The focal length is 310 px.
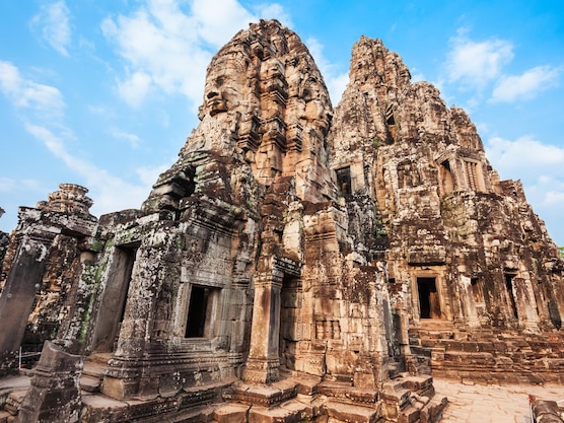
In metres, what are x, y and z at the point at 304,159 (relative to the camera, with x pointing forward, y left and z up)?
(9.10, -0.67, 1.51)

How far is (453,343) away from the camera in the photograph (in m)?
13.3

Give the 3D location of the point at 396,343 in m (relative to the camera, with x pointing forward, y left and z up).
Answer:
(7.79, -2.85, -3.29)

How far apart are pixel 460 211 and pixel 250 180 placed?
16237 millimetres

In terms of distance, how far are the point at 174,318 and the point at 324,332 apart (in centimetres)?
317

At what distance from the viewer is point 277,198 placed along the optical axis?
8122mm

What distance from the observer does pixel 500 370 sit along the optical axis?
1190cm

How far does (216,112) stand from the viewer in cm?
930

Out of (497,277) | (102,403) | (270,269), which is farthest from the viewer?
(497,277)

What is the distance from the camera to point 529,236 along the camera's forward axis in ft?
66.6

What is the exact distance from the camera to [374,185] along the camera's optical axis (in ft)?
73.3

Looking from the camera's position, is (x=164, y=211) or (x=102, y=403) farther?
(x=164, y=211)

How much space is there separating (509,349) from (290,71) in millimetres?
14350

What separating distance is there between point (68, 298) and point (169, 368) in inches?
141

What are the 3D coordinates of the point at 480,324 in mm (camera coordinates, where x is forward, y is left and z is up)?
(15259, -9780, -5545)

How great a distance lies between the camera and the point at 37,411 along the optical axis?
375cm

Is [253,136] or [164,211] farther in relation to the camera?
[253,136]

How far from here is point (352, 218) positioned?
62.6ft

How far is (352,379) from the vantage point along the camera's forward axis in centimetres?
606

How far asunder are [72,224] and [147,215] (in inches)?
72.1

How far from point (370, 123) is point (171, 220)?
80.0ft

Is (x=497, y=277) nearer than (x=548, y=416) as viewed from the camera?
No

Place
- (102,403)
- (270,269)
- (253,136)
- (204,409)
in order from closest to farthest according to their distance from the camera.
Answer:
(102,403) < (204,409) < (270,269) < (253,136)
